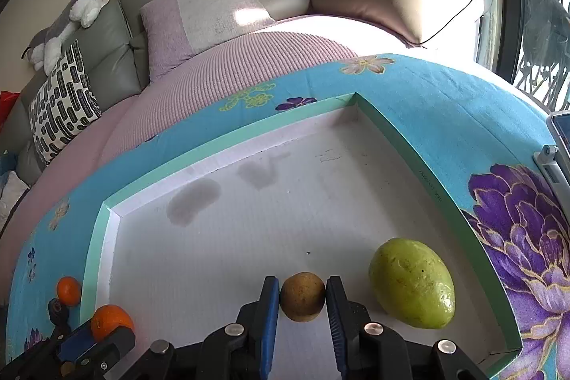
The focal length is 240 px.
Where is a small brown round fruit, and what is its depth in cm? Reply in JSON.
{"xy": [301, 300], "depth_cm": 11.6}
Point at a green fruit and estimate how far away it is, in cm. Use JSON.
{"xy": [412, 284], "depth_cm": 9.8}
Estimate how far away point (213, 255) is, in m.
0.174
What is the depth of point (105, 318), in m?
0.130
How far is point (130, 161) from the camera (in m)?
0.303
